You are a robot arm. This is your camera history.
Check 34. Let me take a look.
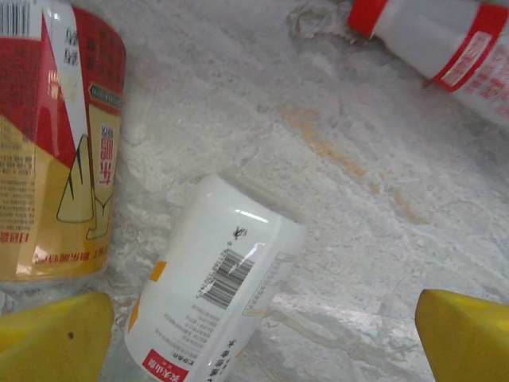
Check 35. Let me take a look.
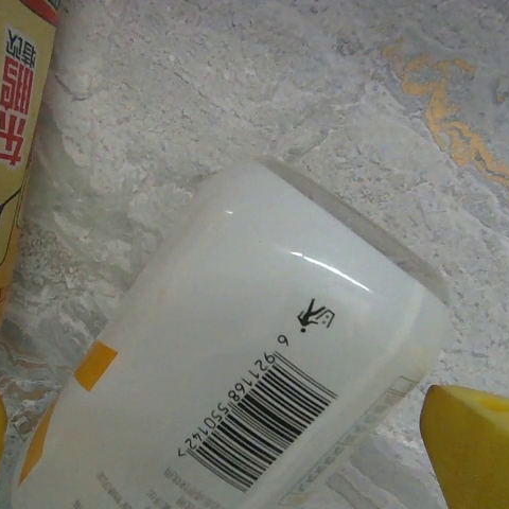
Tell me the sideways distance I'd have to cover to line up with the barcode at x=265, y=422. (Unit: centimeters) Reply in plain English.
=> Measured sideways from the fingers, the position of the barcode at x=265, y=422 is 1.0 cm to the right.
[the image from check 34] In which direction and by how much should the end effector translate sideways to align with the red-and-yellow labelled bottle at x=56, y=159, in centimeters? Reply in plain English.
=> To line the gripper up with the red-and-yellow labelled bottle at x=56, y=159, it needs to move 10.1 cm to the left.
